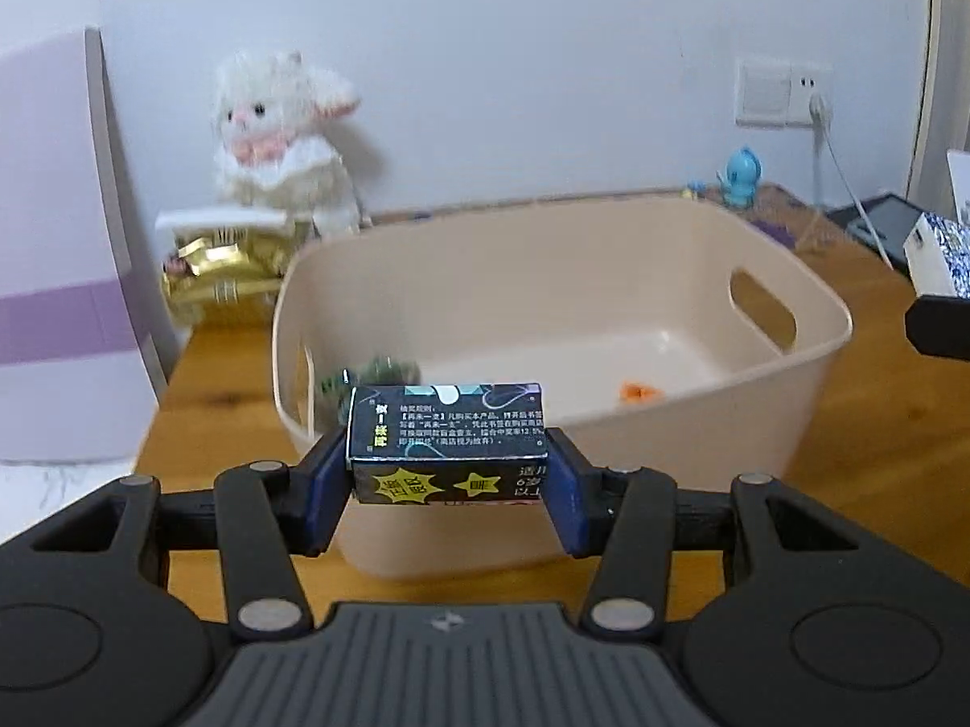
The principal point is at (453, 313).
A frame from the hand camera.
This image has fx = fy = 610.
What are the coordinates, in inches, of the white plush toy in a camera-centered frame with axes x right, y up, z backward? (-6.3, 5.9, -22.1)
What translation vector, in inches, points from the camera to the blue figurine? Axes: x right, y up, z backward. (14.3, 5.9, -26.6)
Write the position of the gold packet relative to the camera as x, y, z, in inches, using the axes x right, y up, z backward. (-7.9, 0.8, -19.9)
